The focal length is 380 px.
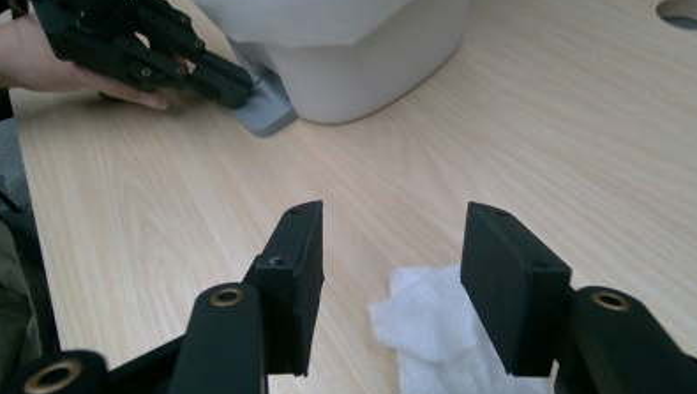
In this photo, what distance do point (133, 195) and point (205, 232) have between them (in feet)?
0.243

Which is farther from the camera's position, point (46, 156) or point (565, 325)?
point (46, 156)

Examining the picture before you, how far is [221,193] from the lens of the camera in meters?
0.275

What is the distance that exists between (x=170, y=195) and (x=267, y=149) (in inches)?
3.05

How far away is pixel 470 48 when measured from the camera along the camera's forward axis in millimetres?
323

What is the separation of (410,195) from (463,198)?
0.034 m

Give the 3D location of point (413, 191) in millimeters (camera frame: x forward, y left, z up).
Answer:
(251, -43, 3)

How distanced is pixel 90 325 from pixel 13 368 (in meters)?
0.150

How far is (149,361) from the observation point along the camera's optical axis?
6.2 centimetres

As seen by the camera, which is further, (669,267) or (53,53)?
(53,53)

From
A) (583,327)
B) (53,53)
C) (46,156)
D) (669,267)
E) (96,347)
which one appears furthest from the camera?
(46,156)

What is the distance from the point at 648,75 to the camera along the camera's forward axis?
0.277 meters

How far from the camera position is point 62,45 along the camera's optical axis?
9.98 inches

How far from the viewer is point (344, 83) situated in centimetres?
26.0

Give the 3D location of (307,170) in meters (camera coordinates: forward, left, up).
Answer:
(0.275, 0.029, 0.019)

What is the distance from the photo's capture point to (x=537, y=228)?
0.223 metres

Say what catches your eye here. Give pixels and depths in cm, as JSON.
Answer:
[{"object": "crumpled tissue", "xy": [445, 345], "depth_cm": 17.5}]

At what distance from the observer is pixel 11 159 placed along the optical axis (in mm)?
1339
